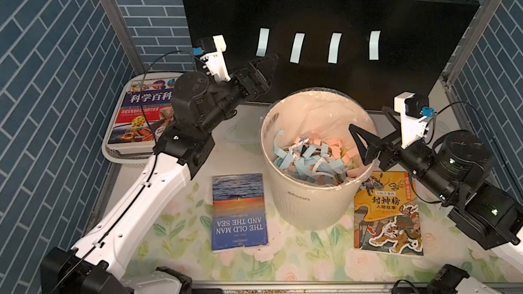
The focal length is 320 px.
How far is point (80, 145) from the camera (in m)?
0.881
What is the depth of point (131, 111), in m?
0.981
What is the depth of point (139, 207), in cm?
45.8
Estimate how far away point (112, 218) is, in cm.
44.0
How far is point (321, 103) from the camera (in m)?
0.809
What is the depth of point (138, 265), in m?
0.806
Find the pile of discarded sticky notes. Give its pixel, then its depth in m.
(313, 160), 0.857 m
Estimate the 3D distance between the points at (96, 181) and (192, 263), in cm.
39.5
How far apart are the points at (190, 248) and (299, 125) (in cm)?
42.8
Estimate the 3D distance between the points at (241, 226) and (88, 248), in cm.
48.9
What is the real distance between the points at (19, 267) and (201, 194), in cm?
41.4
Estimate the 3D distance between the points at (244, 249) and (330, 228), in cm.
23.5
